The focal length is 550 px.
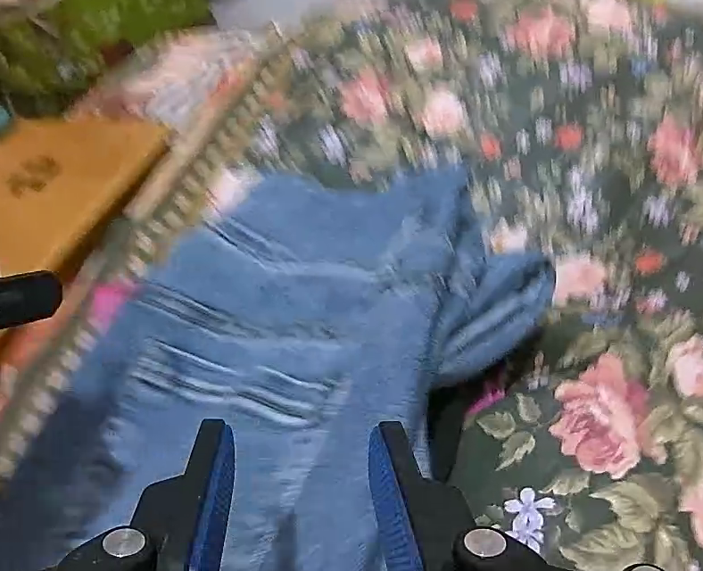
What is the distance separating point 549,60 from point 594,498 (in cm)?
36.8

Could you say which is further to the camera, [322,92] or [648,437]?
[322,92]

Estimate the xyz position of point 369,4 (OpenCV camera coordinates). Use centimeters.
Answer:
(2.5, -30.0, 53.3)

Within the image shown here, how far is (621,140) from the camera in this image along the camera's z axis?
1.255 feet

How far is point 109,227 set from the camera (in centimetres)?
55.1

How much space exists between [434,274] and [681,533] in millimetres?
150

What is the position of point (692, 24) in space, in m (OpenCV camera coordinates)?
(0.332, -0.250, 0.410)

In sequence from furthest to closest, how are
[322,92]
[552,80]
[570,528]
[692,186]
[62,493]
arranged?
[322,92] > [552,80] > [692,186] > [62,493] > [570,528]

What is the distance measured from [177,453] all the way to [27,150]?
2.108ft

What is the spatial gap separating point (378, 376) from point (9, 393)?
1.000ft

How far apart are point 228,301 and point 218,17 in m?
1.520

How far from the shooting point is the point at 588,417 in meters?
0.214

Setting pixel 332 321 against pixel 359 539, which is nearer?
pixel 359 539

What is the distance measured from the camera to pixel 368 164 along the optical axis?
0.433 m

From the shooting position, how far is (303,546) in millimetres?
152

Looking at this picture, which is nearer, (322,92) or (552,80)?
(552,80)

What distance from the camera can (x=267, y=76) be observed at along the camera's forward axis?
52.5 centimetres

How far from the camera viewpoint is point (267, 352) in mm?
242

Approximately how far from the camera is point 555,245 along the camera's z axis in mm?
377

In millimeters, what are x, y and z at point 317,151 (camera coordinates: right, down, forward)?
(-27, -109, 439)

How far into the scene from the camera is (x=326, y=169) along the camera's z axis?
1.409ft

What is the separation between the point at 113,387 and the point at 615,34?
48.3 centimetres

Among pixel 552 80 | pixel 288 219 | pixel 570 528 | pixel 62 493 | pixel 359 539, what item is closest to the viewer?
pixel 359 539
